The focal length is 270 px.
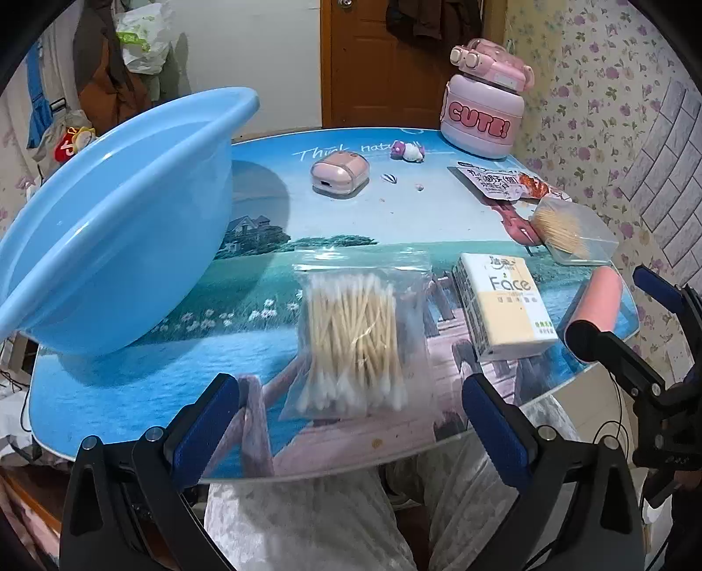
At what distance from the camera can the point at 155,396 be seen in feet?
0.37

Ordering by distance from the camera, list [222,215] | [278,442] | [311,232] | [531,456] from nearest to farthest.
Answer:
1. [531,456]
2. [278,442]
3. [222,215]
4. [311,232]

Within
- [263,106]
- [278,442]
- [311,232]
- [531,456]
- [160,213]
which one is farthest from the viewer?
[263,106]

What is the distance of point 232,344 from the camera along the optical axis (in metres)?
0.13

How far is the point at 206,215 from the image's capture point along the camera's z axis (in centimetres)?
12.4

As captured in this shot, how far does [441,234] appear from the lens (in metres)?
0.19

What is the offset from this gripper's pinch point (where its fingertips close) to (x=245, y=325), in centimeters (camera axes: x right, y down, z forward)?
(-5.7, -2.0, 0.9)

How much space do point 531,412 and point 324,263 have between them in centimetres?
19.7

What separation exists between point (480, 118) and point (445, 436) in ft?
1.05

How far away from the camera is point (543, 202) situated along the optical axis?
0.19 meters

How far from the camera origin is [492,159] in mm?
287

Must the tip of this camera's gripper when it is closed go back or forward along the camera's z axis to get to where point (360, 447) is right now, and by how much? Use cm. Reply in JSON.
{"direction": "back", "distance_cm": 2.5}

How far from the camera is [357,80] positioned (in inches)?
44.84

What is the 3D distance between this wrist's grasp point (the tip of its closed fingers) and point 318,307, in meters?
0.03

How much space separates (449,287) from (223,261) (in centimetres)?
14.8

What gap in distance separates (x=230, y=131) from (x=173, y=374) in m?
0.12

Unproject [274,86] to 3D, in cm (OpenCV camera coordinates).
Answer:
(-41.7, -116.1, 110.4)

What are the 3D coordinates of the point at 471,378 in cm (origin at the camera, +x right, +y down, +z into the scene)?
(5.0, 3.3, 10.0)

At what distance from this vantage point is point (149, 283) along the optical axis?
0.332ft

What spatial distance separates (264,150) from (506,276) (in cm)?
28.0

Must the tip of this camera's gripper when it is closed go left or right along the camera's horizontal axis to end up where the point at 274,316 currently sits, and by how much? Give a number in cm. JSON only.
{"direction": "left", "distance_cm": 4.1}

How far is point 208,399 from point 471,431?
115mm

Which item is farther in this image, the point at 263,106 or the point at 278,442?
the point at 263,106

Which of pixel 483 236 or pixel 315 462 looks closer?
pixel 315 462

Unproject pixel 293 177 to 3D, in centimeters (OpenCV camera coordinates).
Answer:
(-5.3, -11.2, 23.0)

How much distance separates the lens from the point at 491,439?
7.5cm
